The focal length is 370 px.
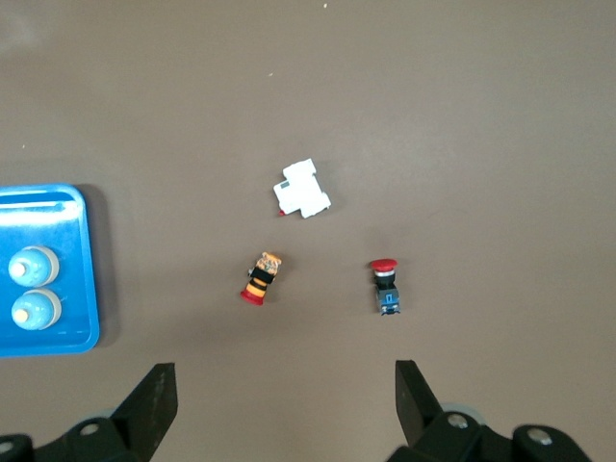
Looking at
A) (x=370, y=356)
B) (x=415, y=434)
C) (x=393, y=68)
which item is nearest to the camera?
(x=415, y=434)

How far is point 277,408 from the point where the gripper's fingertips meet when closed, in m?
0.496

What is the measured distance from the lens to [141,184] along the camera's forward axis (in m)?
0.579

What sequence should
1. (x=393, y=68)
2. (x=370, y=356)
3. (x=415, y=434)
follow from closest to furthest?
(x=415, y=434) → (x=393, y=68) → (x=370, y=356)

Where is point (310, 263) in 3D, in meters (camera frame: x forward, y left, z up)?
(0.580, 0.000, -0.048)

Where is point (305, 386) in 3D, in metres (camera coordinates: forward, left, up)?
(0.598, 0.007, -0.248)

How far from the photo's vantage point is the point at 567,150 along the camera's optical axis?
0.550 meters

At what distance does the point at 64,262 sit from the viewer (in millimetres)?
592

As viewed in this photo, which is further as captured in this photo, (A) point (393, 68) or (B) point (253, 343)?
(B) point (253, 343)

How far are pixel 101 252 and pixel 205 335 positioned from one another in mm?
212

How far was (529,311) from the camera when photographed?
22.59 inches

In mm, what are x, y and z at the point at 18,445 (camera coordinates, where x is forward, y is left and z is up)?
(96, 76, -55)

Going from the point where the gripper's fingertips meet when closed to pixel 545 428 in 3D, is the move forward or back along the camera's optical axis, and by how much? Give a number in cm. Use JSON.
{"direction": "back", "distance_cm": 6.7}

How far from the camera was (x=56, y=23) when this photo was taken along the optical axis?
0.563 meters

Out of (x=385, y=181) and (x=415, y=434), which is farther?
(x=385, y=181)

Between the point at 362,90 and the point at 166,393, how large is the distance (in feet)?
1.685

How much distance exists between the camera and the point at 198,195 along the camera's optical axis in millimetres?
578

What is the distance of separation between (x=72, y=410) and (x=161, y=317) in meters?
0.227

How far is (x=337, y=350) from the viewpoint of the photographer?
59.1 cm

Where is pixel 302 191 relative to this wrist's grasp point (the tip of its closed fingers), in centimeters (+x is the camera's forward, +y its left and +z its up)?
(37.1, 0.0, 11.9)

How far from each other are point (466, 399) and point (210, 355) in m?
0.416

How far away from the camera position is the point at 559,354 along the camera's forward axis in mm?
578

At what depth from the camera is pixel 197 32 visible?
0.556 m

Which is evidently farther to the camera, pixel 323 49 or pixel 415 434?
pixel 323 49

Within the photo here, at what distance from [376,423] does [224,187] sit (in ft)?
1.476

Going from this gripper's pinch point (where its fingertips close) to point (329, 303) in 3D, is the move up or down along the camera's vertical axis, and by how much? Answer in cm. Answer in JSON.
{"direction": "down", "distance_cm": 5.2}

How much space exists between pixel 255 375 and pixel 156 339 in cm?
17.1
